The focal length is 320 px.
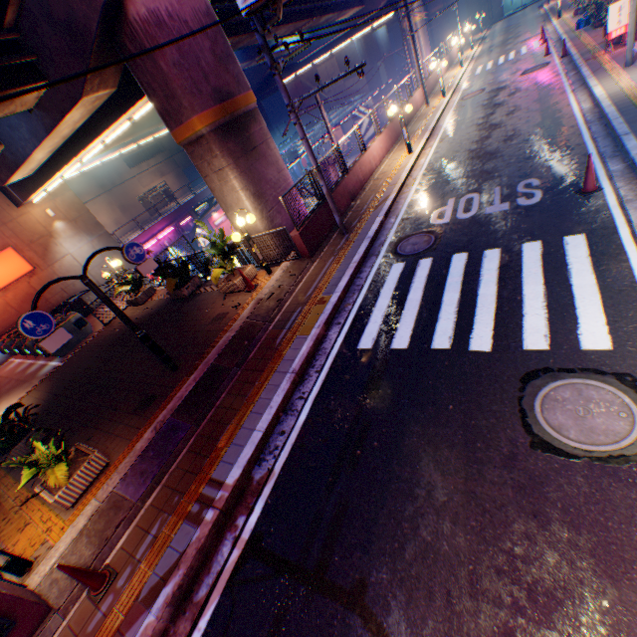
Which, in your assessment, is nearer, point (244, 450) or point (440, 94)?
point (244, 450)

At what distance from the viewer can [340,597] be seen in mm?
3711

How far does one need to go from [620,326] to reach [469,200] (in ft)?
20.3

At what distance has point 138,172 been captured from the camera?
1951 inches

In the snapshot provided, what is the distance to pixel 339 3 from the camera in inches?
993

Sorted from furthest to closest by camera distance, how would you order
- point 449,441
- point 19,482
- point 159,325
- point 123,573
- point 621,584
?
point 159,325 → point 19,482 → point 123,573 → point 449,441 → point 621,584

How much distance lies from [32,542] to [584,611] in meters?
8.60

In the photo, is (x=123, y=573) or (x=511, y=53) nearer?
(x=123, y=573)

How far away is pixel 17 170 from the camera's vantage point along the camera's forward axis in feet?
45.3

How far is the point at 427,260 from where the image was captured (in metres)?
8.21

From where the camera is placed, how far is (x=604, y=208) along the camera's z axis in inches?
267

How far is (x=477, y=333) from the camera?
574 cm

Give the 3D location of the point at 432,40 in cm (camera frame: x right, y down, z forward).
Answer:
(1458, -3559, 4075)

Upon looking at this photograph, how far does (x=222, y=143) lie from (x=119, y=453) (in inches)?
358

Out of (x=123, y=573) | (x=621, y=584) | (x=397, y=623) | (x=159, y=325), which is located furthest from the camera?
(x=159, y=325)

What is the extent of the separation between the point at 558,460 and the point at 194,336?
9.10m

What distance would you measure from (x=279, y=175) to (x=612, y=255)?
10.3 meters

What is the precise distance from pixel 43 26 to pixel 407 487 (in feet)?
46.1

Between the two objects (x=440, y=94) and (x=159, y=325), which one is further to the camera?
(x=440, y=94)

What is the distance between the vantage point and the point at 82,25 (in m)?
8.18

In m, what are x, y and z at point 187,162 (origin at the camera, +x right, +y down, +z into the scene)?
(-23.30, -27.72, 56.69)

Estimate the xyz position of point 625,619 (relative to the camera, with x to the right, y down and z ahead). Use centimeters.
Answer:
(265, 259, 274)

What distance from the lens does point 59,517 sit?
6.26 m
